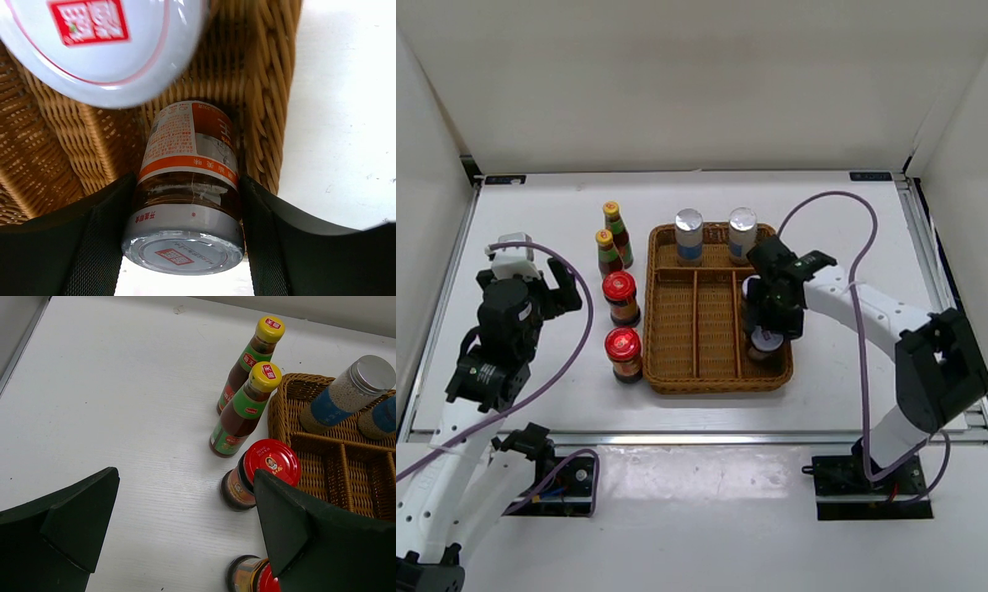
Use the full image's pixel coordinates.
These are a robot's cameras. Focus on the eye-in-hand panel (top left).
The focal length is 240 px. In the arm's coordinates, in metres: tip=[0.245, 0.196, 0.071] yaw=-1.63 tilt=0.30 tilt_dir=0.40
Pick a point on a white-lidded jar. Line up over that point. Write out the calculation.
White-lidded jar: pixel (189, 154)
Going straight down, the gripper lands at: (188, 178)
Gap right in the picture ≈ 0.004 m
Gap up in the picture ≈ 0.028 m
Picture right, in the arm's axes = (cos(yaw), sin(yaw)) = (cos(-1.63), sin(-1.63)) = (-0.059, -0.998)
Picture up, in the arm's axes = (-sin(yaw), cos(yaw)) = (0.998, -0.059)
Move = gap right · picture right + gap up · picture up = 0.004 · (-0.059, -0.998) + 0.028 · (0.998, -0.059) = (0.028, -0.006) m
New position = tip + move = (0.245, 0.196) + (0.028, -0.006) = (0.273, 0.190) m
Length of the move = √(0.028² + (-0.006)²) = 0.029 m
Lined up before the move (within 0.02 m)? 0.029 ≥ 0.02, so no
